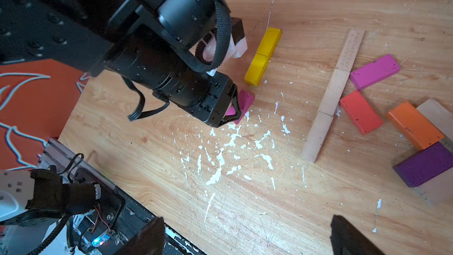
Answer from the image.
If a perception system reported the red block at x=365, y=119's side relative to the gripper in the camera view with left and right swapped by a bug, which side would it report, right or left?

Left.

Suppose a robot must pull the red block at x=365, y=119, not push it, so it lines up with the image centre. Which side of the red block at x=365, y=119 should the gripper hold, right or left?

Left.

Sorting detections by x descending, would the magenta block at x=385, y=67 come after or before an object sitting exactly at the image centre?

Before.

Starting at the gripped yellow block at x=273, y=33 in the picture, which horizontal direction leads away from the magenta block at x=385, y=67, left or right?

Left.

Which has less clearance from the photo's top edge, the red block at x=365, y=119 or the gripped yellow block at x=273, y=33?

The gripped yellow block.

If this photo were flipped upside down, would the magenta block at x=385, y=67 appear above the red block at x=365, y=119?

No.

